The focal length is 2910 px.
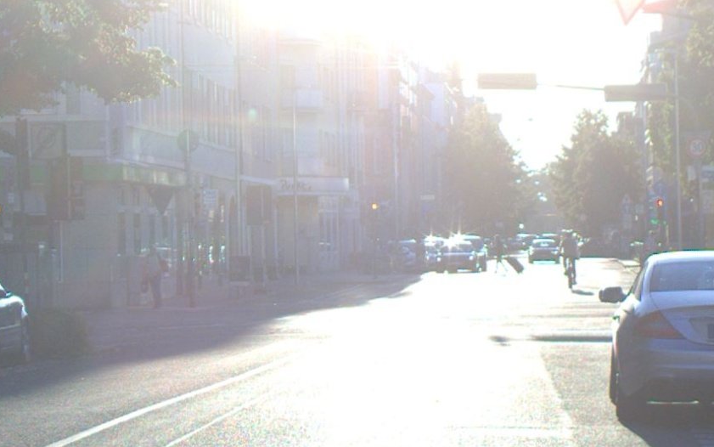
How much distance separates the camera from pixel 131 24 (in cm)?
4181

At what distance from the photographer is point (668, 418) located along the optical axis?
23548 millimetres

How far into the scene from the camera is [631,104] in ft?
262

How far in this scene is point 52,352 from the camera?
3949 centimetres

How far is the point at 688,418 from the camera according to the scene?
23.7 metres

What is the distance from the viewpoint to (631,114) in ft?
261

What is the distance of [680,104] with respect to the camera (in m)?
80.4
